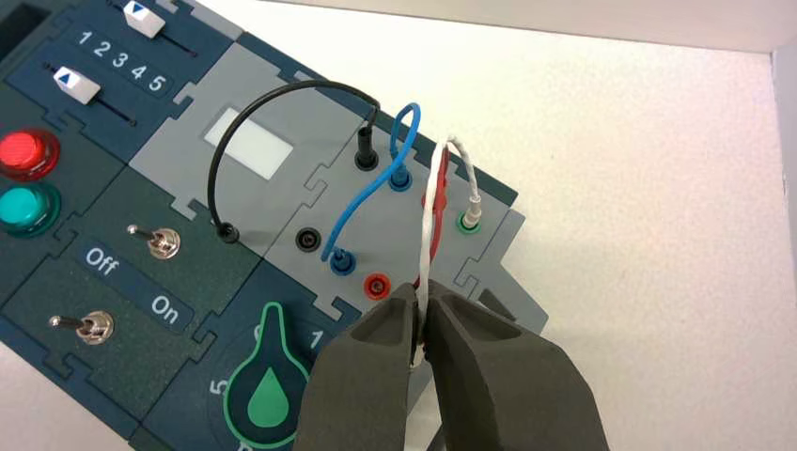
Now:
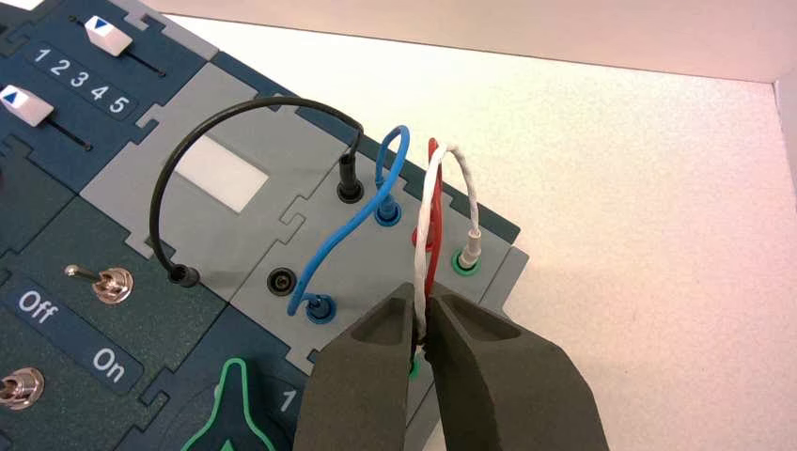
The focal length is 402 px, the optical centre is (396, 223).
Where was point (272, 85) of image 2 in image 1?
[292, 63]
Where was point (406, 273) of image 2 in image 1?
[416, 233]
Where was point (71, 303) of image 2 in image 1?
[130, 259]
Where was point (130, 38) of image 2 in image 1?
[163, 21]
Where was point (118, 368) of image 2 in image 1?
[173, 312]
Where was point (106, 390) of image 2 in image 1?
[165, 330]
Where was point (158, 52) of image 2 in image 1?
[189, 33]
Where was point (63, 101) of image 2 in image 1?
[107, 80]
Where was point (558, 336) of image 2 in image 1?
[553, 292]
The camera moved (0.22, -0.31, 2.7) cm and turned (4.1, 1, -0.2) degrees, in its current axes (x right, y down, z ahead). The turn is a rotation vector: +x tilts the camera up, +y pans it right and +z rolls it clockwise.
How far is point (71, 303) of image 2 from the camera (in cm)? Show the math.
Match in image 1: (130, 259)
Lens distortion: small
Without the rotation = (130, 259) rotated by (-4.1, -1, 0.2) degrees = (117, 288)
Shift in x = 117 - 71 = 46 px
Pixels from centre = 117 - 396 = -279 px
Depth = (focal length * move right - pixels from centre * move ahead) / shift = (402 * 0.22 - (-279) * 2.7) / 46 = (88.44 - (-753.3)) / 46 = 841.74 / 46 = 18.3 cm
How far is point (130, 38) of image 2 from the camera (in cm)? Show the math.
Match in image 1: (163, 21)
Lens distortion: small
Without the rotation = (163, 21) rotated by (-4.1, -1, 0.2) degrees = (162, 53)
Shift in x = 162 - 130 = 32 px
Pixels from centre = 162 - 396 = -234 px
Depth = (focal length * move right - pixels from centre * move ahead) / shift = (402 * 0.22 - (-234) * 2.7) / 32 = (88.44 - (-631.8)) / 32 = 720.24 / 32 = 22.5 cm
